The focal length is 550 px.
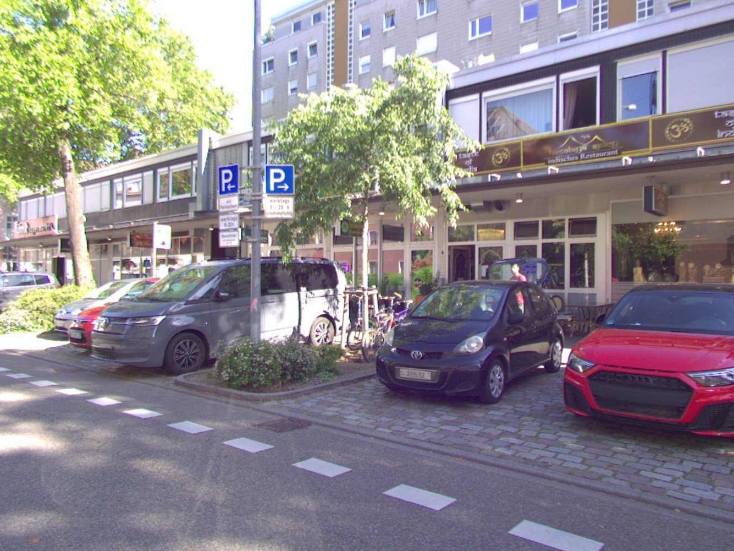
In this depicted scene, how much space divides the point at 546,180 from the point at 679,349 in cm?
746

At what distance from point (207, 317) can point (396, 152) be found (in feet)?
13.9

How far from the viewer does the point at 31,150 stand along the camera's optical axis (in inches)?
669

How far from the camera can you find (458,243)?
51.8ft

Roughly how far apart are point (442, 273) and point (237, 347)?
781 centimetres

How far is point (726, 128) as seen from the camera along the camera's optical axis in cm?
979

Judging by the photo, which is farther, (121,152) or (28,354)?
(121,152)

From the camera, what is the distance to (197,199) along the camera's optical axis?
78.0ft

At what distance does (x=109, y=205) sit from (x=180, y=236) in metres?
7.23

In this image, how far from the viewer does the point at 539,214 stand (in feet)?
46.7

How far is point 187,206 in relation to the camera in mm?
25360

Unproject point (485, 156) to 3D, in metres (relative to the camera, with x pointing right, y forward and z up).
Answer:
(2.82, 12.94, 2.77)

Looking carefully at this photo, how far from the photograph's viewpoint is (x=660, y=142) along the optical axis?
10.5 metres

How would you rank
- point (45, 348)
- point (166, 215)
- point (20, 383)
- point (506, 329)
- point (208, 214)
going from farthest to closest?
point (166, 215), point (208, 214), point (45, 348), point (20, 383), point (506, 329)

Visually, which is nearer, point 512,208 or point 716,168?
point 716,168

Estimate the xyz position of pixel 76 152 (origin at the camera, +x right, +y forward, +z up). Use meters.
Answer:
(-9.40, 18.05, 3.87)

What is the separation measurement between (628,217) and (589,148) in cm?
245

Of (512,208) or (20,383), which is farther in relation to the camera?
(512,208)

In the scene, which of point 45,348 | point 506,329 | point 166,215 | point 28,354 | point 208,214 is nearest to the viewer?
point 506,329

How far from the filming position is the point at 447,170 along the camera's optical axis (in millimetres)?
10431

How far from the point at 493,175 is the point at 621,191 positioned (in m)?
3.04

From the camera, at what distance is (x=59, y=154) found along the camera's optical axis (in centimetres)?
1760

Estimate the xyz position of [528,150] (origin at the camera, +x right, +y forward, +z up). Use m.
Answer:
(3.67, 12.27, 2.74)
